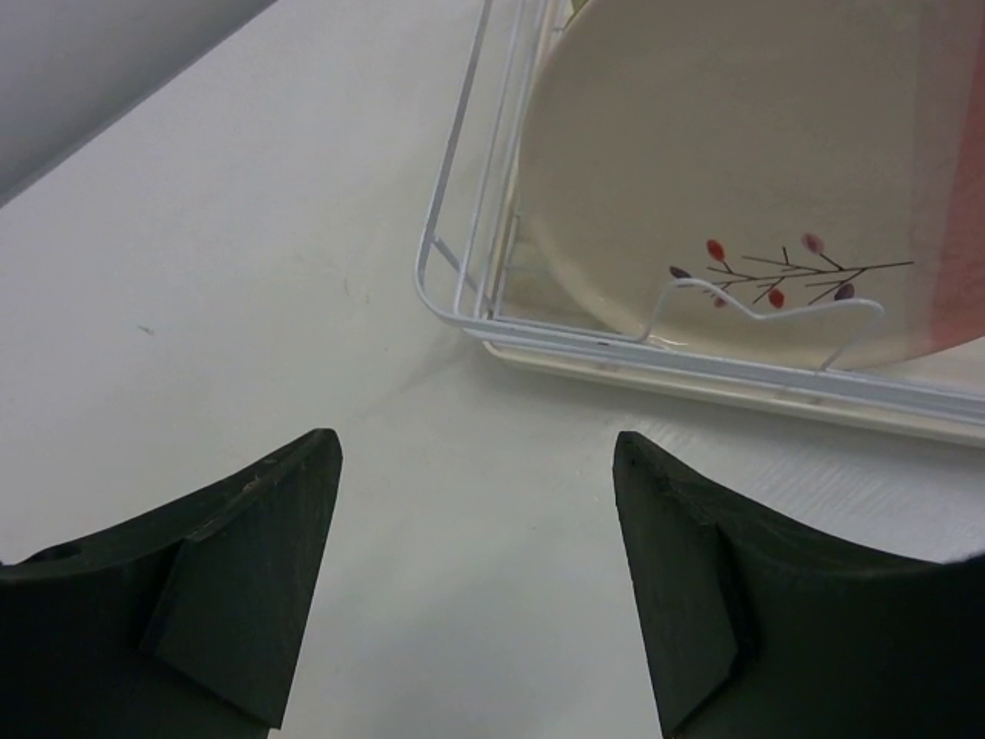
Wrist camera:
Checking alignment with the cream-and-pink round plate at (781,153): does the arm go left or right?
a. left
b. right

b

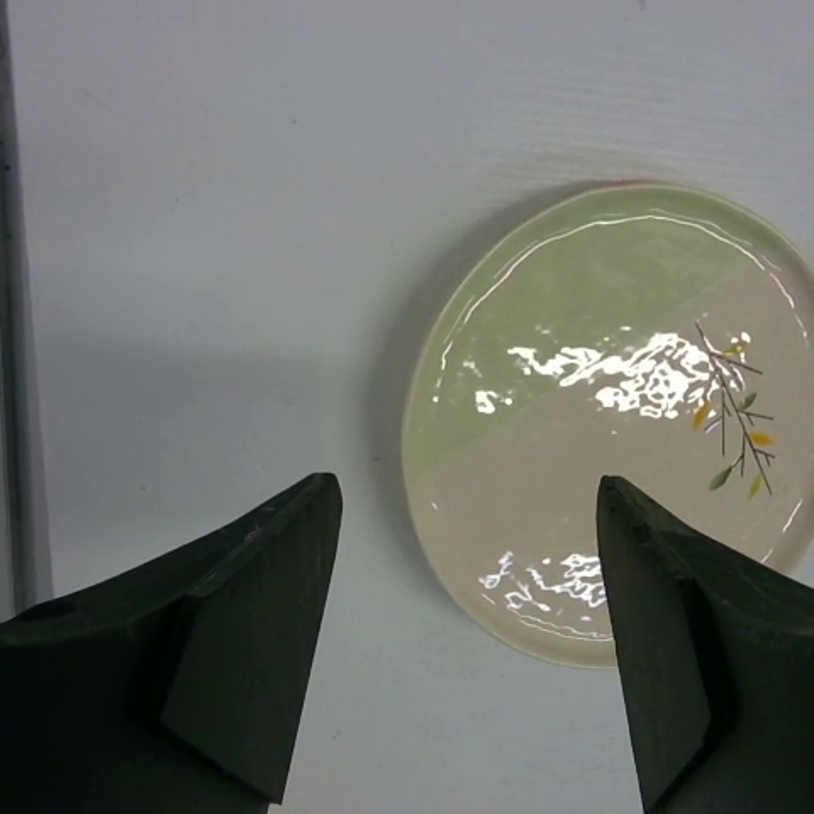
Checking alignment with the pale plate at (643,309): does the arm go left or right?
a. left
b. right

b

